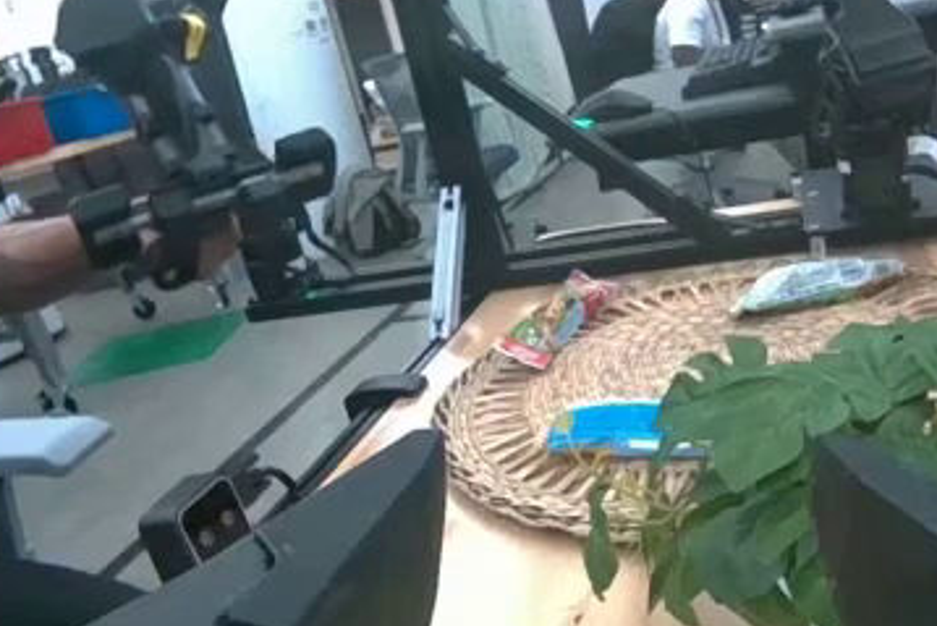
From the end effector fingertips to the potted plant at (904, 386) it is 0.154 m.
